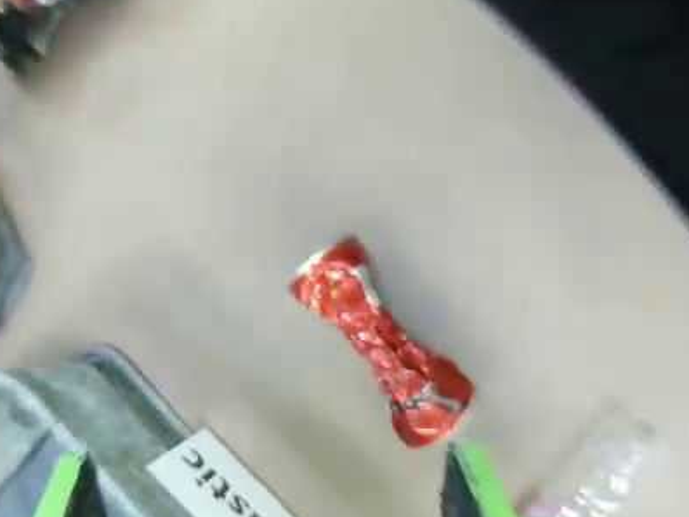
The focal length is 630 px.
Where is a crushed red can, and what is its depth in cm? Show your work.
Location: (429, 392)
Endpoints: (320, 254), (452, 432)
Span in the image = √((452 − 320)² + (432 − 254)²) = 222 px
True span ≈ 12.1 cm
Distance from the camera = focal length × true span / span in the image = 630 × 12.1 / 222 = 34.3 cm
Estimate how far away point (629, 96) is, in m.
0.334
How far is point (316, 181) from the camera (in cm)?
39.7
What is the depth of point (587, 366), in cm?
35.7
